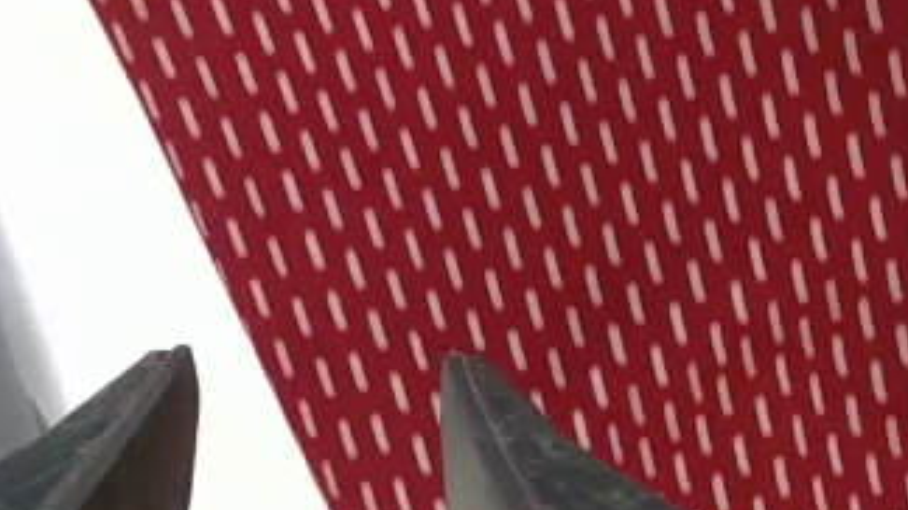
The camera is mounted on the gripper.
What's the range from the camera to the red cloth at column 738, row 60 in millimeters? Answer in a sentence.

Along the camera's viewing axis, the red cloth is 278 millimeters out.

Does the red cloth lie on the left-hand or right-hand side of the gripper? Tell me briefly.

The red cloth lies to the gripper's right.

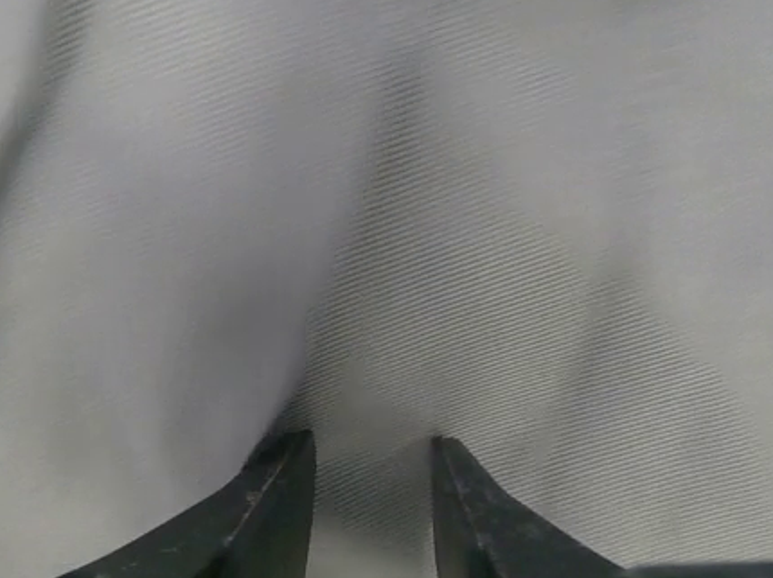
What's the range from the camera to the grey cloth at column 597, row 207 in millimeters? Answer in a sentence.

Along the camera's viewing axis, the grey cloth is 135 millimeters out.

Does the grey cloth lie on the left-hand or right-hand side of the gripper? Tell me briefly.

The grey cloth lies to the gripper's right.

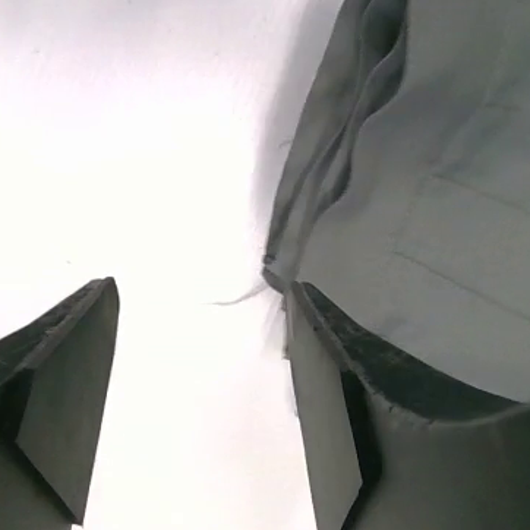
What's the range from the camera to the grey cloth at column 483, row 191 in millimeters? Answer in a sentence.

Along the camera's viewing axis, the grey cloth is 279 millimeters out.

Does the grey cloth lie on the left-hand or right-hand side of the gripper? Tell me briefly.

The grey cloth lies to the gripper's right.

